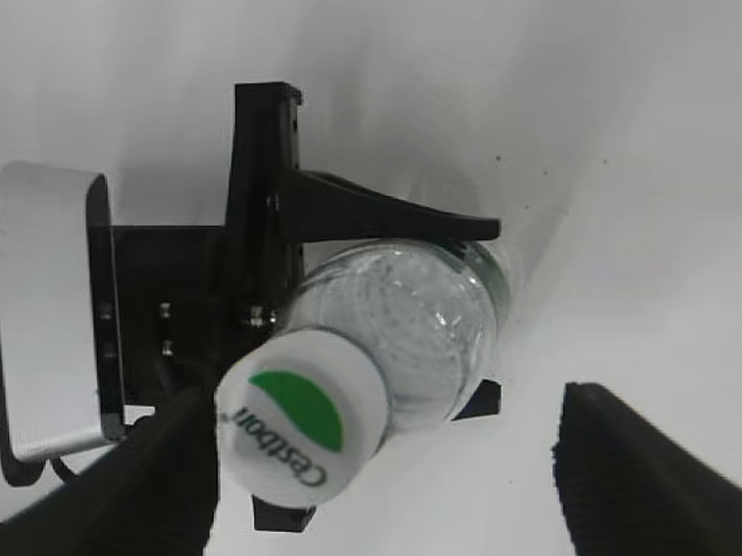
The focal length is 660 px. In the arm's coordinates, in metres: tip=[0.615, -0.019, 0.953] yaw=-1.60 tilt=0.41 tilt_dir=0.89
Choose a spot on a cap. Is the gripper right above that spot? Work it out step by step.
Cap: at (299, 418)
Where the gripper would land: (431, 384)
Error right in the picture ≈ -0.014 m
Error up in the picture ≈ 0.005 m (measured parallel to the ground, though from here the point appears below the landing spot)
Picture right, in the arm's axes = (cos(yaw), sin(yaw)) = (cos(-1.60), sin(-1.60)) = (-0.029, -1.000)
Picture up, in the arm's axes = (-sin(yaw), cos(yaw)) = (1.000, -0.029)
Move = error right × picture right + error up × picture up = -0.014 × (-0.029, -1.000) + 0.005 × (1.000, -0.029) = (0.005, 0.014) m
Goal = tip + move = (0.615, -0.019) + (0.005, 0.014) = (0.620, -0.005) m
Distance to move = √(0.005² + 0.014²) = 0.015 m
Lined up (within 0.02 m)? 0.015 < 0.02, so yes
